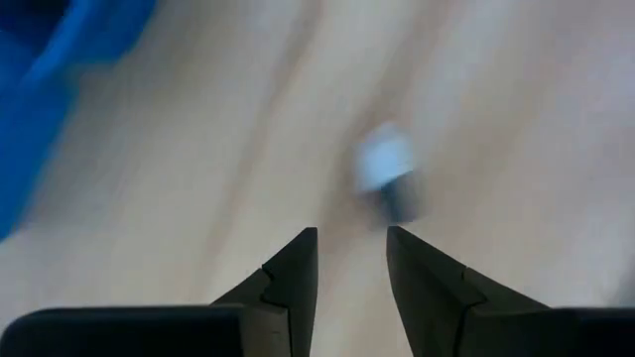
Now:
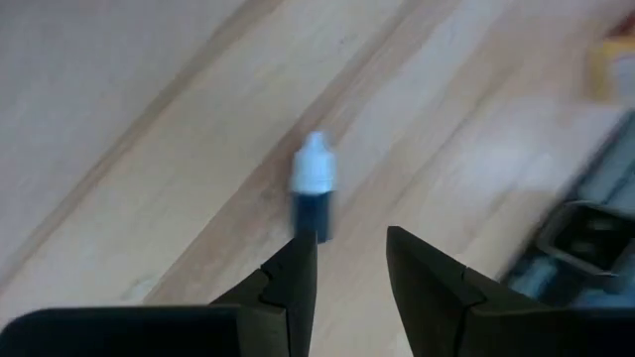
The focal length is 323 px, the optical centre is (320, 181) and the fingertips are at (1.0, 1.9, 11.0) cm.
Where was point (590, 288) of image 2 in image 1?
out of view
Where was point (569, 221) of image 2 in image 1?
out of view
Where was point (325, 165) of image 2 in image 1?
[394, 151]
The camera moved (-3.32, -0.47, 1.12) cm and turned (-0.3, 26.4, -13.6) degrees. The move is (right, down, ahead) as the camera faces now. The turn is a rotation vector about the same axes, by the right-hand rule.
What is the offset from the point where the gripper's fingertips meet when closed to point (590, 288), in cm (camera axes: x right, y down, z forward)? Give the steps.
Same point in image 1: out of view, so can't triangulate
Depth ≈ 19.0 cm
Right of the camera ≈ 16.2 cm
Down from the camera ≈ 6.4 cm
Offset = (right, down, depth) − fingertips = (16.2, 6.4, 19.0) − (1.0, 1.9, 11.0) = (15.2, 4.5, 8.0) cm
Between the fingers? no
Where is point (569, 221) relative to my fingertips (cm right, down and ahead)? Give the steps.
Same point in image 1: out of view, so can't triangulate
Depth ≈ 21.3 cm
Right of the camera ≈ 16.7 cm
Down from the camera ≈ 2.7 cm
Offset = (right, down, depth) − fingertips = (16.7, 2.7, 21.3) − (1.0, 1.9, 11.0) = (15.7, 0.8, 10.3) cm
Between the fingers? no
